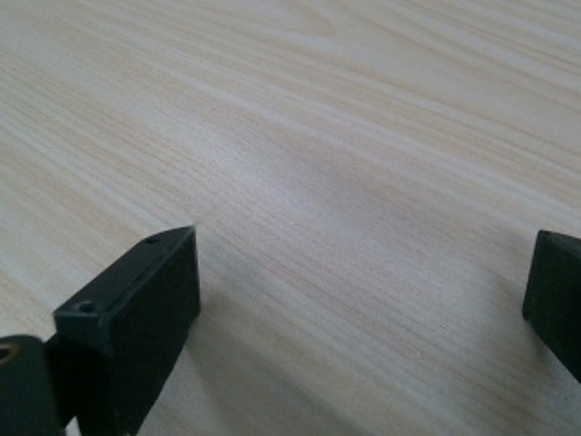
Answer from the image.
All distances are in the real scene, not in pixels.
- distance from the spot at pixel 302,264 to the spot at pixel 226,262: 2.1 centimetres
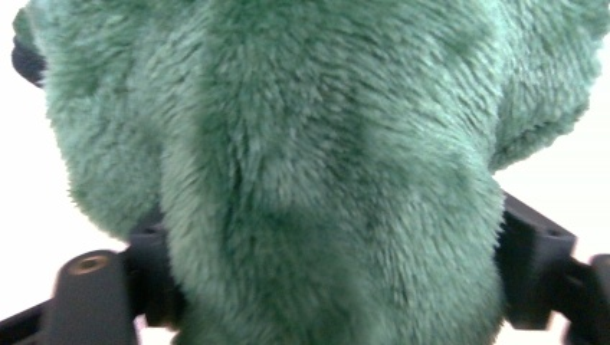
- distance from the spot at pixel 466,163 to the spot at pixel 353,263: 3.3 centimetres
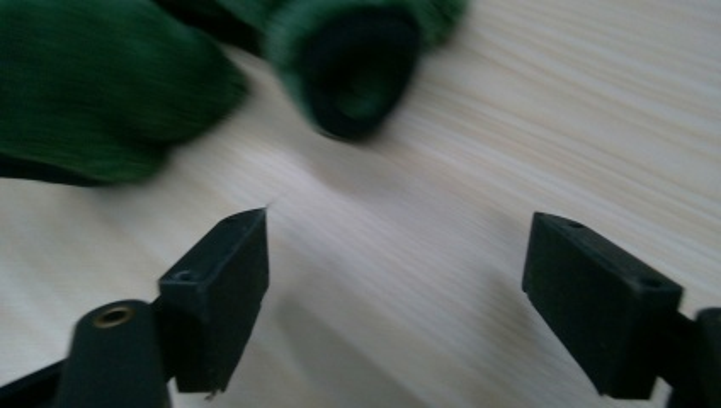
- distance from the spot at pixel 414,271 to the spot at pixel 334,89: 6.6 centimetres
